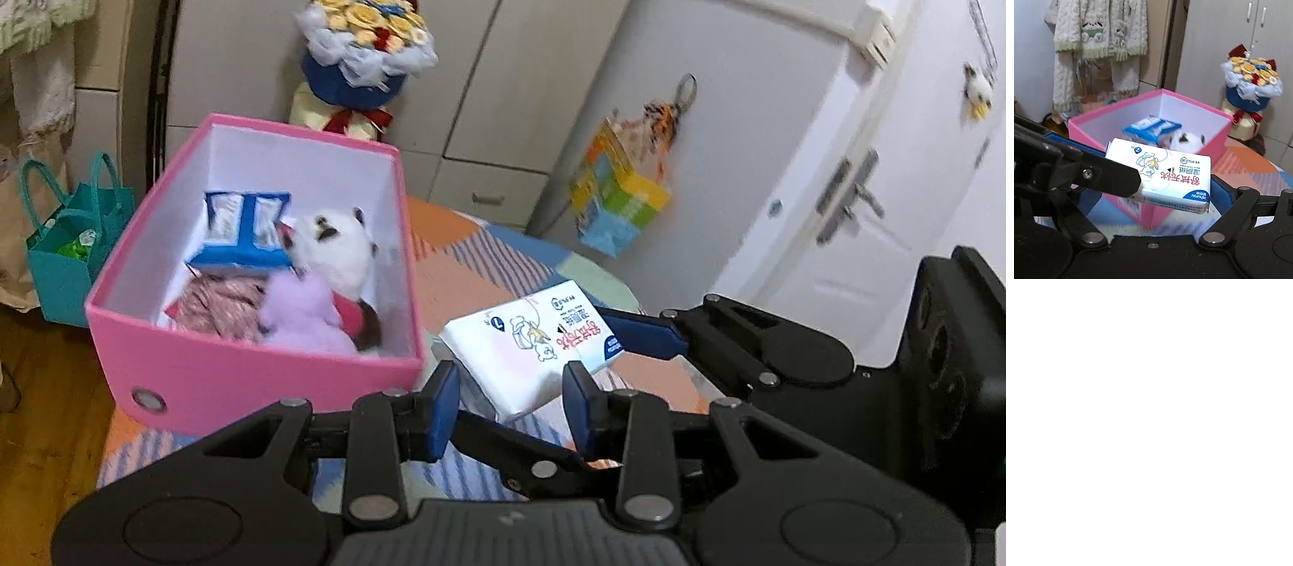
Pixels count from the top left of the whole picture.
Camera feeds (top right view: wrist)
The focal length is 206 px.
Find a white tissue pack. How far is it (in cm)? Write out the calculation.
Location: (1166, 174)
Edges: (1152, 204), (1163, 148)
Size in pixels = √((1163 − 1152)² + (204 − 148)²) = 57 px
Real size ≈ 3.8 cm
Depth = focal length × real size / size in pixels = 206 × 3.8 / 57 = 13.7 cm
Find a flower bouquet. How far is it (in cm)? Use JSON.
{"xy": [1251, 86], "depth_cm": 68.5}
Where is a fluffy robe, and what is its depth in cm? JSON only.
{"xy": [1100, 28], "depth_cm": 92.9}
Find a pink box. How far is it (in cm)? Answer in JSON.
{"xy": [1216, 136], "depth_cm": 36.4}
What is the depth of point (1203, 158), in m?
0.14
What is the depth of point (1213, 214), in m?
0.34
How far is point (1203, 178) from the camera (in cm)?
12.7
